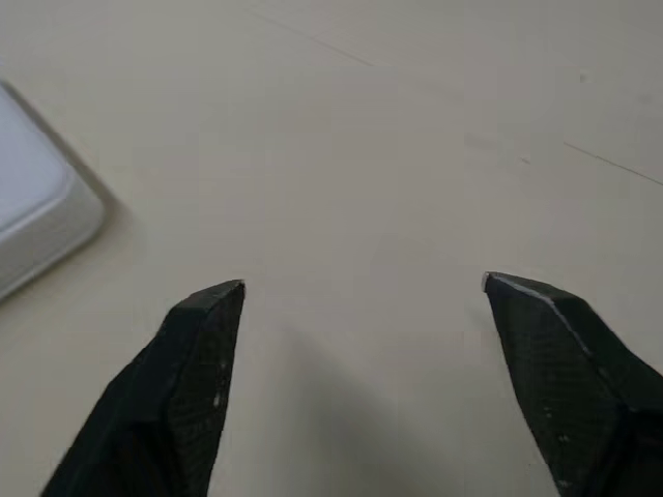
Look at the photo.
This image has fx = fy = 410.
**Question:** How far is the pencil case at pixel [31, 207] from me, looking through this camera?
**Answer:** 0.171 m

**Question:** Tell me which of the spot at pixel [171, 347] and the spot at pixel [71, 270] is more distant from the lens.
**Answer:** The spot at pixel [71, 270]

**Question:** The spot at pixel [189, 462] to the pencil case at pixel [31, 207], how far?
**Answer:** 0.159 m

**Question:** How far into the scene is the spot at pixel [69, 178], counting from the camera?
**Answer:** 0.181 m

**Question:** Camera distance of the spot at pixel [195, 325]?
**Answer:** 0.070 m

**Question:** Which has the lower depth value, the spot at pixel [52, 203] or the spot at pixel [546, 412]?
**Answer:** The spot at pixel [546, 412]

**Question:** Let me know the depth of the spot at pixel [189, 462].
**Answer:** 0.062 m

